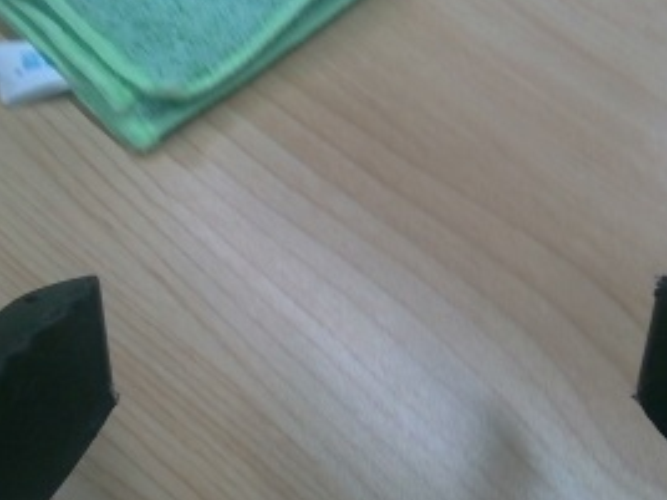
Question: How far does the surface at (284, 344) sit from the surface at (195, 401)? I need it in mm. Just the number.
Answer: 25

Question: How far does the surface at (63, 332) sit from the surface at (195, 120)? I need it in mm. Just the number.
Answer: 110

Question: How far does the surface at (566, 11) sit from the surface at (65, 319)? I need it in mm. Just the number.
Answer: 202

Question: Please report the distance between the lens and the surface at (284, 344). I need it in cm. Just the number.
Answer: 13.5

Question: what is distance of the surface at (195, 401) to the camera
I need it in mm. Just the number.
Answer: 127

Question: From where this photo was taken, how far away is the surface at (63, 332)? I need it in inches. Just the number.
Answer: 2.8

